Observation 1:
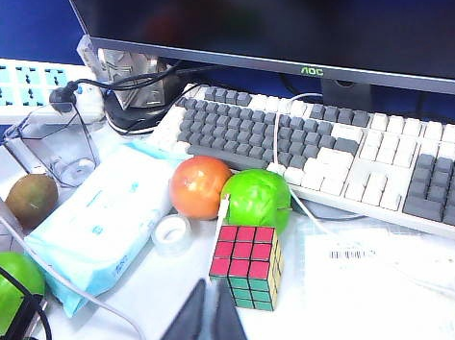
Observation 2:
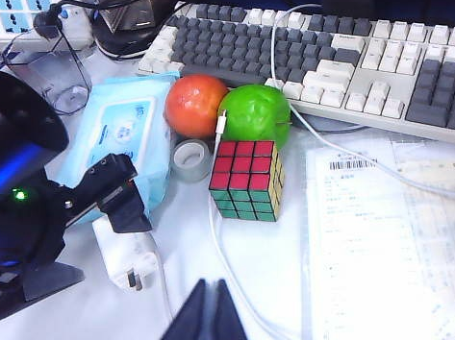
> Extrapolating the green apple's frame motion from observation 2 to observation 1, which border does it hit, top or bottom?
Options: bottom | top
bottom
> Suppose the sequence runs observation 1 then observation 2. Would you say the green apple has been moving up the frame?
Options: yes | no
yes
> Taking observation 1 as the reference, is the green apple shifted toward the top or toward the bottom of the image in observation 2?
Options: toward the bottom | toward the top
toward the top
